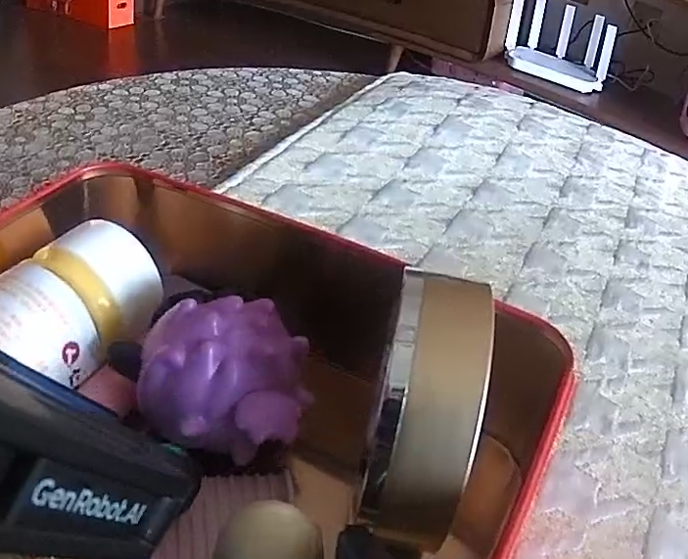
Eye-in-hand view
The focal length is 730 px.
between the cream egg at (270, 554) and the surface at (109, 36) which is further from camera
Of the cream egg at (270, 554) and the surface at (109, 36), the one with the larger depth is the surface at (109, 36).

Depth of the surface at (630, 223) from the viewer?
The estimated depth of the surface at (630, 223) from the camera is 0.411 meters.

Give the depth of the surface at (596, 256) relative to the camera.
The estimated depth of the surface at (596, 256) from the camera is 0.373 meters.

Which of the surface at (308, 169) and the surface at (484, 272) is at the front, depth-wise?
In the comparison between the surface at (308, 169) and the surface at (484, 272), the closer to the camera is the surface at (484, 272).

distance from camera to the surface at (99, 58)?
The surface at (99, 58) has a depth from the camera of 1.897 meters.

How far is the surface at (132, 170) from where the picture was taken?
The camera's distance to the surface at (132, 170) comes out to 0.255 meters.

